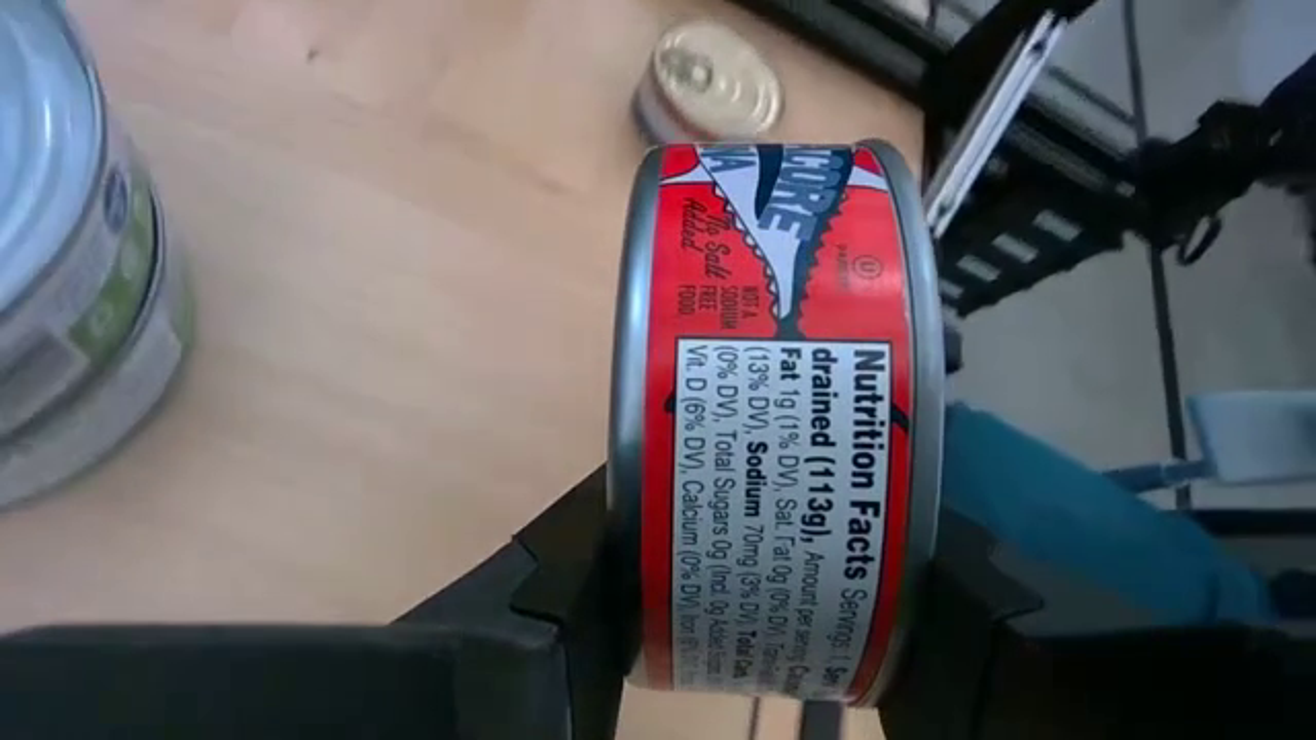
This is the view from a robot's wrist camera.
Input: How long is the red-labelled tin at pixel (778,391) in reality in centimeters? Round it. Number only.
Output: 7
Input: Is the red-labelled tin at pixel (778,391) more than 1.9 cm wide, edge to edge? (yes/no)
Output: Yes
